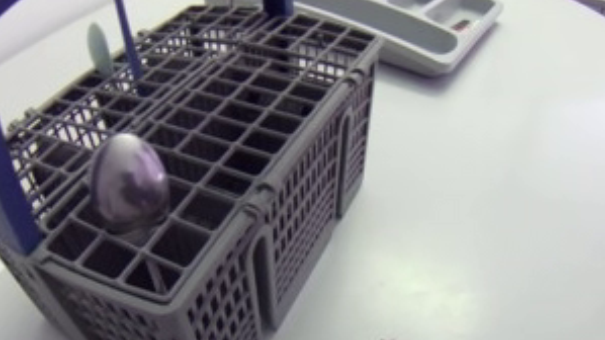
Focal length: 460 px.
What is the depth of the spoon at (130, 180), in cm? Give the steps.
Real size ≈ 2.6 cm
Edges: (92, 191), (165, 171)
Apparent size = √((165 - 92)² + (191 - 171)²) = 76 px
Depth = focal length × real size / apparent size = 460 × 2.6 / 76 = 15.7 cm
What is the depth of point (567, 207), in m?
0.324
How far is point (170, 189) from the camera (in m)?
0.174
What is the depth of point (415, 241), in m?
0.306
